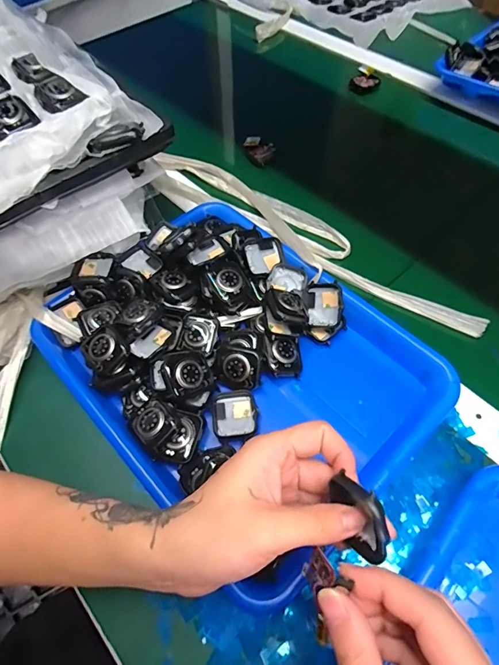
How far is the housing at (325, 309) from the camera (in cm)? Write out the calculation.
Opposite edges: (325, 283), (325, 343)
Actual size ≈ 5.8 cm
Size in pixels = 343 - 283 = 60 px
Focal length ≈ 400 px
Depth = focal length · actual size / size in pixels = 400 · 5.8 / 60 = 38.7 cm
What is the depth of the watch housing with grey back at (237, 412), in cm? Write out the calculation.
Opposite edges: (235, 391), (235, 438)
Actual size ≈ 4.1 cm
Size in pixels = 438 - 391 = 47 px
Depth = focal length · actual size / size in pixels = 400 · 4.1 / 47 = 34.9 cm
